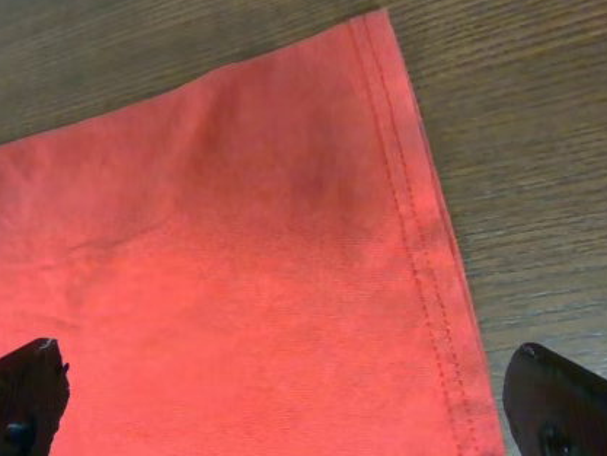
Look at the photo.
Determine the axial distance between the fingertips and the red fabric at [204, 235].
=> It's 9.2 centimeters.
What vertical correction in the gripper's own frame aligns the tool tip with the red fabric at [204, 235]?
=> Shift 2.3 centimeters down.
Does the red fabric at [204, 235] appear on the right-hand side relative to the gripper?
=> no
